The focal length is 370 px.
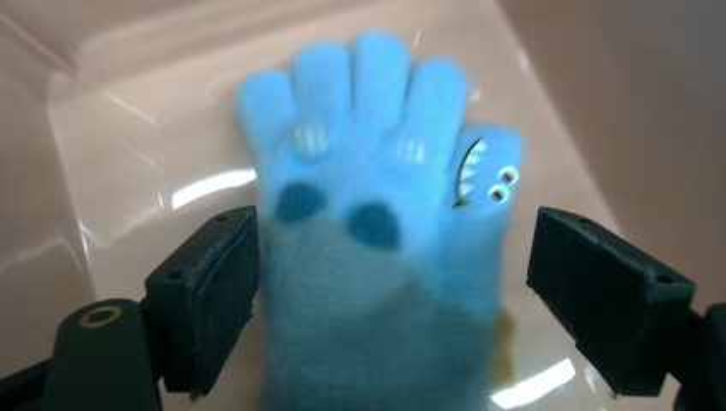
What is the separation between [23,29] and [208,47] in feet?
0.180

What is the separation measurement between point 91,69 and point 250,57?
58 mm

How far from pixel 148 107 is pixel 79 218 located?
46 millimetres

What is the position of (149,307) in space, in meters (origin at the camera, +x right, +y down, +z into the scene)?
(-0.035, 0.017, 0.060)

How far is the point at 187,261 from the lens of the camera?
65 mm

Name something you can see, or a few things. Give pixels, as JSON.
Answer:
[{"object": "small blue knit glove", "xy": [377, 213]}]

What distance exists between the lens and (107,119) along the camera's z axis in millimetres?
136

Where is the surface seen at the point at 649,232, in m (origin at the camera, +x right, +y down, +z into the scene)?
(0.104, 0.010, 0.134)

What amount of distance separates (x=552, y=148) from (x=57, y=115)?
18.5cm

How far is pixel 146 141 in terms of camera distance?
135mm

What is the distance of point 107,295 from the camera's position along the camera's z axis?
0.408ft

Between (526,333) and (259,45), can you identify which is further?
(259,45)

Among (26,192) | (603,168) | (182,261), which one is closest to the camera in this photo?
(182,261)

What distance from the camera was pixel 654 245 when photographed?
134 mm

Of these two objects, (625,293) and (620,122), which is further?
(620,122)

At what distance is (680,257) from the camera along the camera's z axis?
12.9 cm

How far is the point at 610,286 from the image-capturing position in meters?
0.069

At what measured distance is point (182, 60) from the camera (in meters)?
0.142
